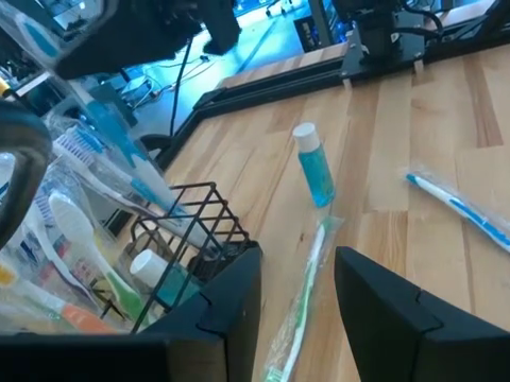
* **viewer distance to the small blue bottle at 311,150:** 33.2 centimeters.
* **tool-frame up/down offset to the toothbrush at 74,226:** 2.3 centimeters down.
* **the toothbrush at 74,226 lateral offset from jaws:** 11.4 centimeters left.
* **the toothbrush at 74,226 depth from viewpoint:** 18.2 centimeters.
